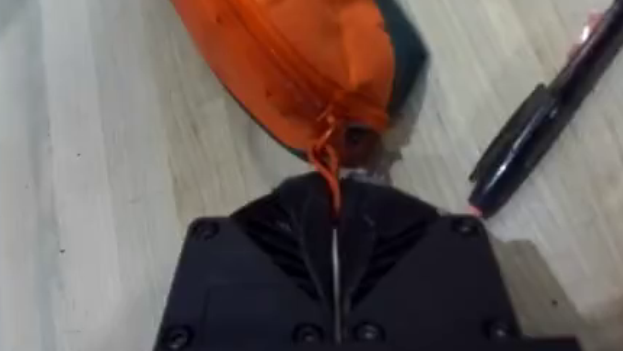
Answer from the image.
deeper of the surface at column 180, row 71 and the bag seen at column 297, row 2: The surface at column 180, row 71
